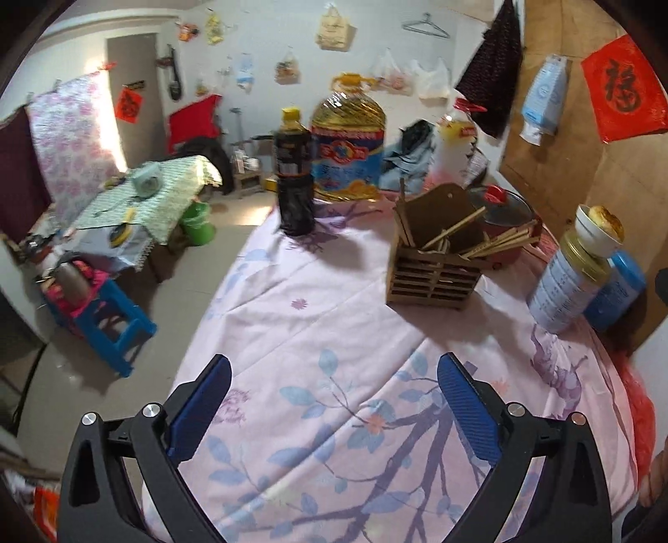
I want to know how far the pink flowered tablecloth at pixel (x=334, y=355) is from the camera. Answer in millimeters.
Close to 358 mm.
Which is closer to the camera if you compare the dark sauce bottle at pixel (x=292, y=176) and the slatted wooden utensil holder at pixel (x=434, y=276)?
Should be the slatted wooden utensil holder.
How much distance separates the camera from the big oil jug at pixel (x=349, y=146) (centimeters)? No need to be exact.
The camera is 47 cm from the big oil jug at pixel (x=349, y=146).
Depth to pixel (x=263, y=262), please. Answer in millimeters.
Looks like 474 mm.
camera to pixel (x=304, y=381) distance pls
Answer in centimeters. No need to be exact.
33 cm from the camera.
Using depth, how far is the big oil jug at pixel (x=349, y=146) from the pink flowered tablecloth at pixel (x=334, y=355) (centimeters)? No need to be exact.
~40 cm
